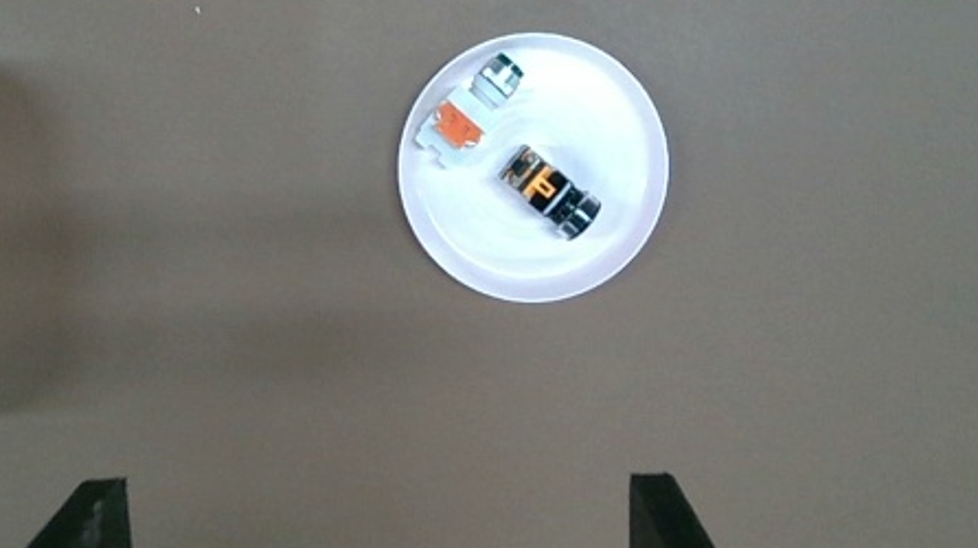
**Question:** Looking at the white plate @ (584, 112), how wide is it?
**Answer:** 18.4 cm.

